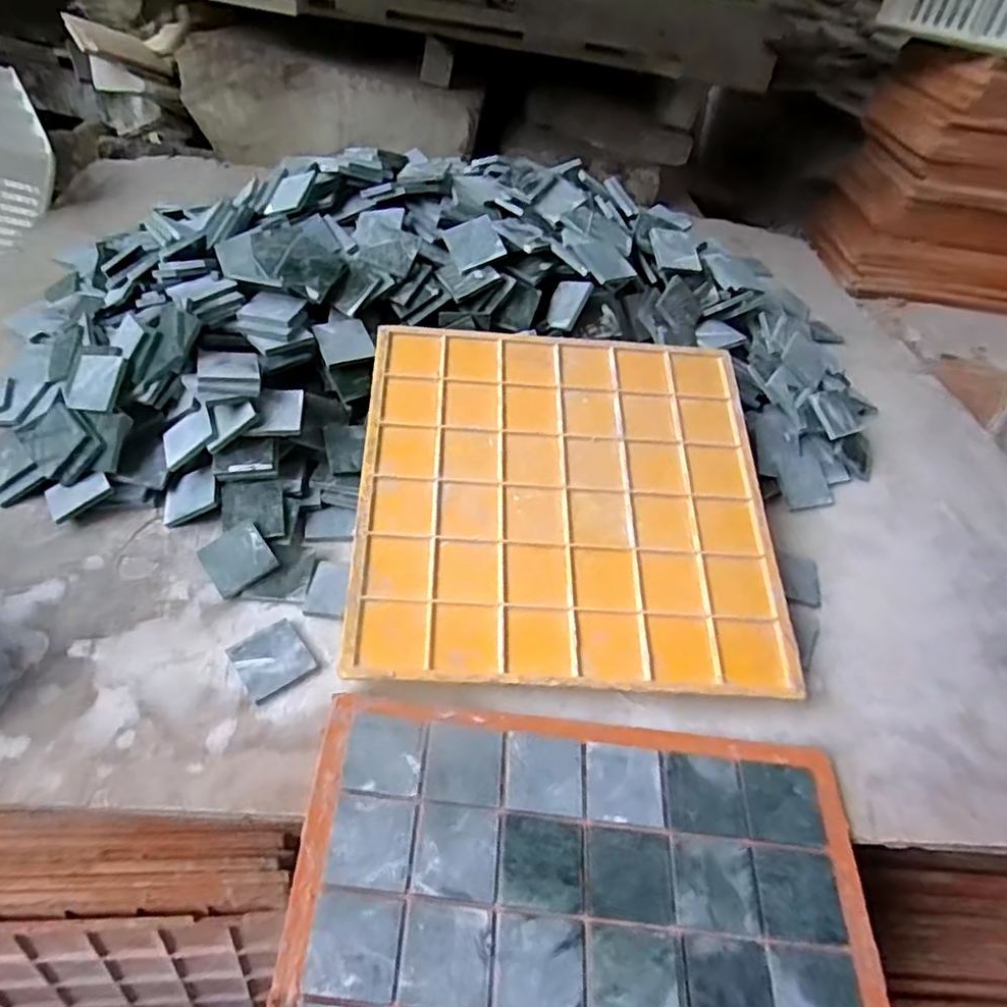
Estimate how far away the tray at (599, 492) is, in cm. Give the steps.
Endpoints: (338, 663), (801, 663)
Physical span ≈ 36.6 cm
Apparent span = 801 - 338 = 463 px
Focal length ≈ 660 px
Distance from the camera = focal length × physical span / apparent span = 660 × 36.6 / 463 = 52.2 cm
